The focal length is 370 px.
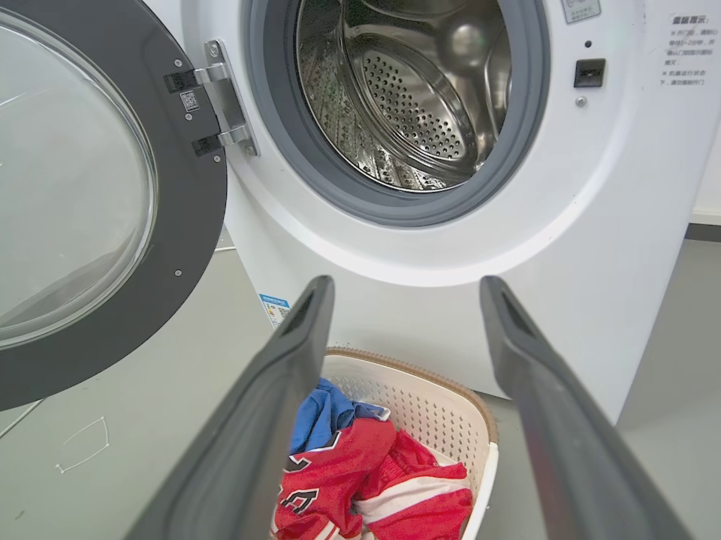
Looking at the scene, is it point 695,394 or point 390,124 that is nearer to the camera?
point 695,394

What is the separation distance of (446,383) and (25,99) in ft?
1.75

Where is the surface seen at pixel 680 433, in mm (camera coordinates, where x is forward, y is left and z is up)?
(479, -459, -237)

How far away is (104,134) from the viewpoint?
0.41m

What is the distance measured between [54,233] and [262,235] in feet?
0.82

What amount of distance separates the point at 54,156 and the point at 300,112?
27.2cm

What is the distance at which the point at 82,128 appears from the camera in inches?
15.85

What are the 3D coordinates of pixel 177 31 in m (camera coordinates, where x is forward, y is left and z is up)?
(0.449, 0.215, 0.281)

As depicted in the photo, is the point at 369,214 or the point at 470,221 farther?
the point at 369,214

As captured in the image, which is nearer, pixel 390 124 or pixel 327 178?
pixel 327 178

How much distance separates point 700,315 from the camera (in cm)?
62.7

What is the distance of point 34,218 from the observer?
41.1 centimetres

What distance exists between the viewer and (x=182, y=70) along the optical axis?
0.44 metres

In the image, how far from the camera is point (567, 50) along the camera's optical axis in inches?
11.18

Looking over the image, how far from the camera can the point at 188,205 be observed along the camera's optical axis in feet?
1.60

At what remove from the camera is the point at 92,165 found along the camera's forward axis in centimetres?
41.9

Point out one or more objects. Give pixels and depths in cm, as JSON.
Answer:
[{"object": "white washing machine", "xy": [598, 225], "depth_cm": 33.3}, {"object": "door", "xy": [182, 225], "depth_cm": 48.9}]

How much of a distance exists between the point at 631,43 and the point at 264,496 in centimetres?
35.8
